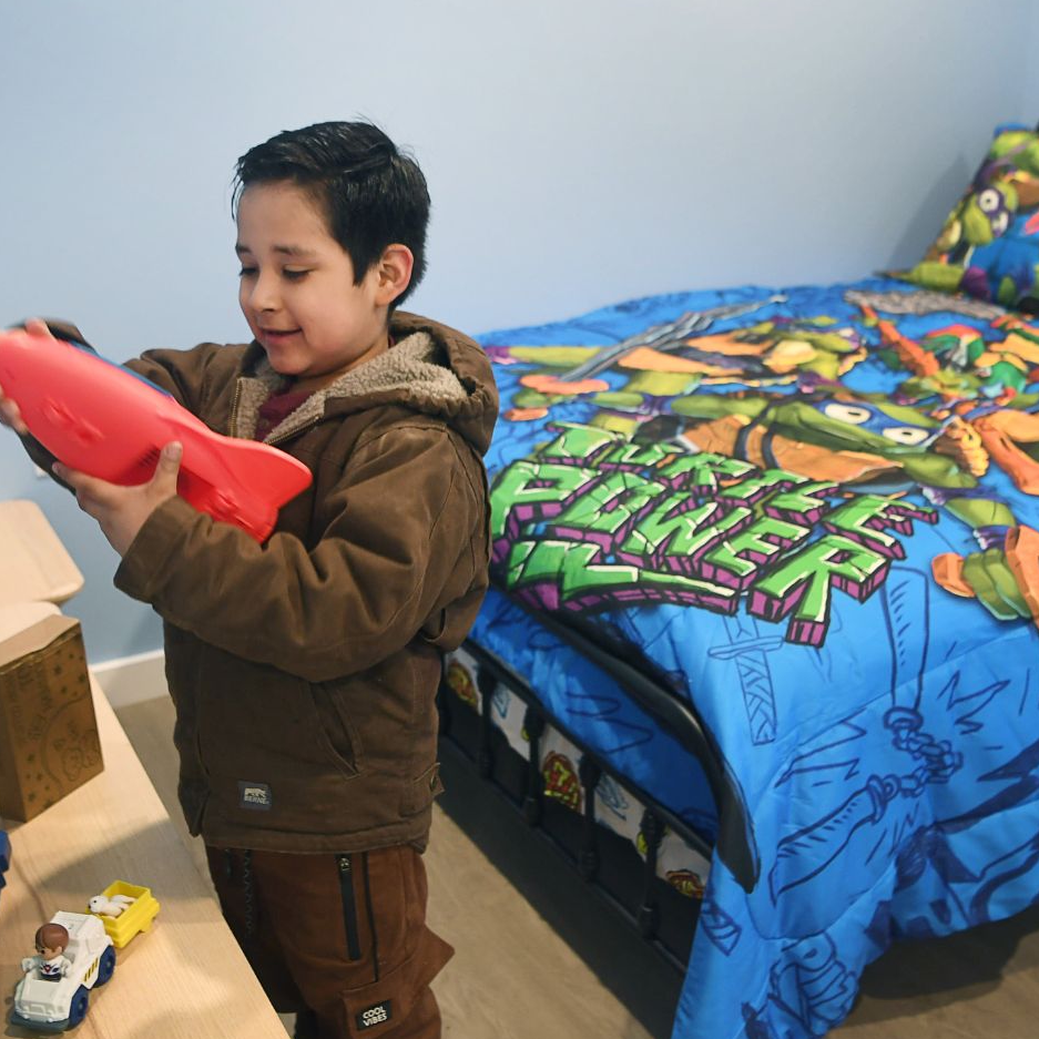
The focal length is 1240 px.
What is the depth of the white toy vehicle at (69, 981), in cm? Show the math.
Opposite edges: (97, 915), (25, 1029)
Real size ~ 10.4 cm
Apparent size = sqrt((97 - 25)**2 + (1029 - 915)**2) = 135 px
Distance = focal length * real size / apparent size = 1240 * 10.4 / 135 = 95.5 cm
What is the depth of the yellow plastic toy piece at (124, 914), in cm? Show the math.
Opposite edges: (106, 933), (155, 897)
Real size ~ 5.1 cm
Apparent size = sqrt((155 - 106)**2 + (933 - 897)**2) = 61 px
Distance = focal length * real size / apparent size = 1240 * 5.1 / 61 = 103.7 cm
